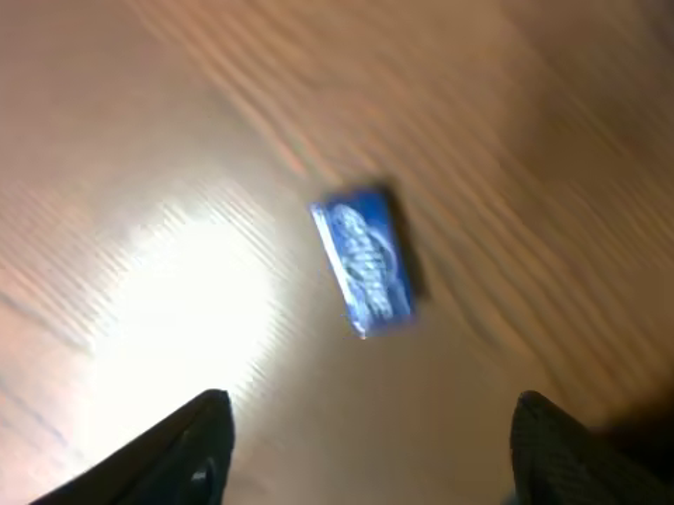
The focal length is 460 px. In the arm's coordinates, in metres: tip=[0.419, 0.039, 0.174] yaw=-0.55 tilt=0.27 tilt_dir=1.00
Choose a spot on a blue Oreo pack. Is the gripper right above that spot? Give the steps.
Blue Oreo pack: pixel (354, 223)
Going straight down, the gripper lands at: (365, 257)
Gap right in the image ≈ -0.006 m
Gap up in the image ≈ 0.019 m
Image right, in the arm's axes = (cos(yaw), sin(yaw)) = (cos(-0.55), sin(-0.55)) = (0.853, -0.523)
Image up, in the arm's axes = (-sin(yaw), cos(yaw)) = (0.523, 0.853)
Move = gap right × image right + gap up × image up = -0.006 × (0.853, -0.523) + 0.019 × (0.523, 0.853) = (0.005, 0.019) m
New position = tip + move = (0.419, 0.039) + (0.005, 0.019) = (0.424, 0.058) m
Distance to move = √(0.005² + 0.019²) = 0.01965 m
Lined up (within 0.02 m)? 0.01965 < 0.02, so yes
